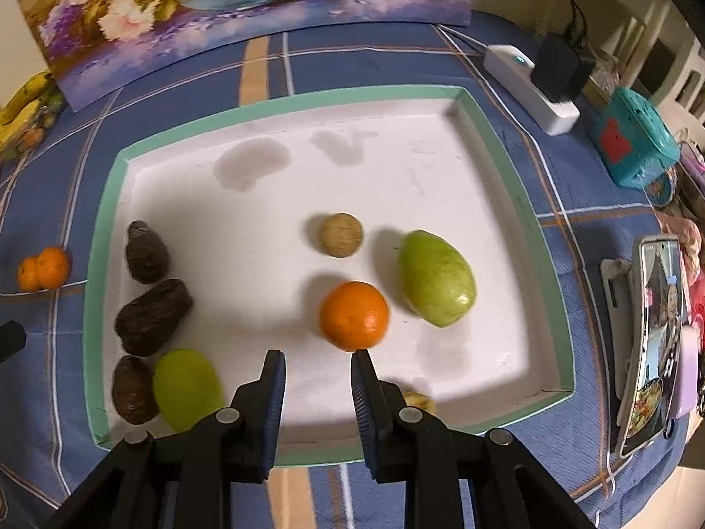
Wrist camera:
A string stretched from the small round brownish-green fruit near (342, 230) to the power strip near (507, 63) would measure 266 mm.
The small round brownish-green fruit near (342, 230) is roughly 24 mm across.
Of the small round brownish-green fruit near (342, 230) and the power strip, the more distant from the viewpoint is the power strip.
